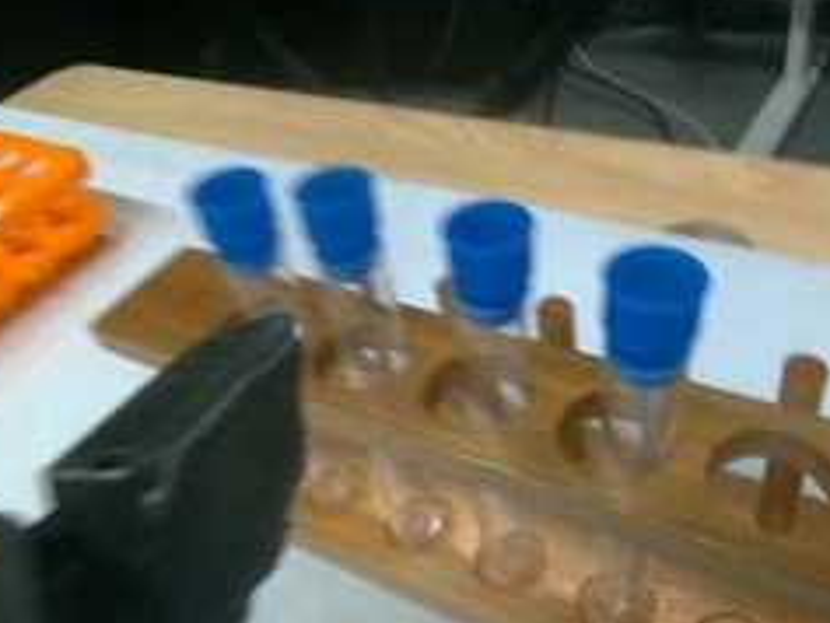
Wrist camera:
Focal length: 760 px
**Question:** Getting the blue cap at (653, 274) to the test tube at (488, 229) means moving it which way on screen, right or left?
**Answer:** left

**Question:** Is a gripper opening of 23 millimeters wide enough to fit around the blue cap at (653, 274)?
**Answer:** yep

